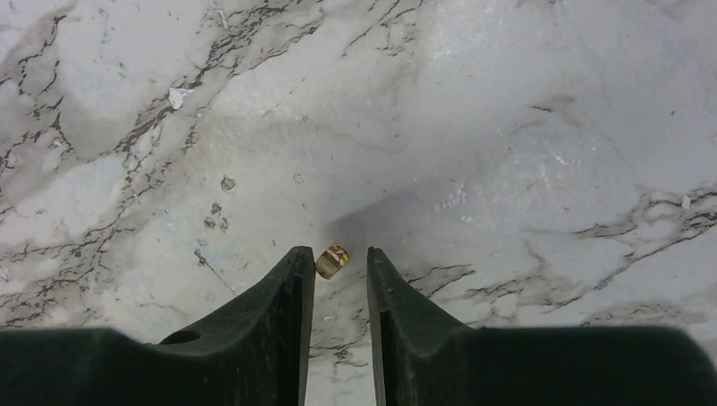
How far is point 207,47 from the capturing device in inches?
5.93

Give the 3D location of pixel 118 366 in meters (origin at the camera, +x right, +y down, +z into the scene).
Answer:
(-0.021, 0.014, 0.035)

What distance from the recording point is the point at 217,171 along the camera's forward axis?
0.16 metres

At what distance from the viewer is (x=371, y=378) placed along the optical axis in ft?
0.60

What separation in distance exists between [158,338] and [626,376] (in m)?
0.20

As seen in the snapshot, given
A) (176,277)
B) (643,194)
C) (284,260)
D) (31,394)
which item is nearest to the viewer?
(31,394)

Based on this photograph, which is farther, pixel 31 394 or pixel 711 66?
pixel 711 66

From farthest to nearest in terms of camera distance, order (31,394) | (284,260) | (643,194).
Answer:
(643,194)
(284,260)
(31,394)

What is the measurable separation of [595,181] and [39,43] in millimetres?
214

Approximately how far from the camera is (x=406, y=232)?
0.16 metres

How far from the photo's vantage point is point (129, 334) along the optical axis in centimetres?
18.8

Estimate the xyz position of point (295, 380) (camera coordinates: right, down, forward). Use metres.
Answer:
(-0.016, 0.046, 0.108)

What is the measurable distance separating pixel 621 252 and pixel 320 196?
115 millimetres

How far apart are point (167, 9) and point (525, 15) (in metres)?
0.12

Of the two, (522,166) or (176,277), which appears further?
(176,277)

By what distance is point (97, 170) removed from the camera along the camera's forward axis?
16.7 centimetres

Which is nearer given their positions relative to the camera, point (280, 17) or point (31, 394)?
point (31, 394)

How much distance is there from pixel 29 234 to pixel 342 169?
0.464 feet

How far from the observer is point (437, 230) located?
16.1 cm

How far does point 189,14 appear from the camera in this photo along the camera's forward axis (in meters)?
0.15

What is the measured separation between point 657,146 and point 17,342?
0.18 m

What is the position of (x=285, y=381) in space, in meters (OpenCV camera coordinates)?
(-0.016, 0.040, 0.093)

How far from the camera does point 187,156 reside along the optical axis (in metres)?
0.16
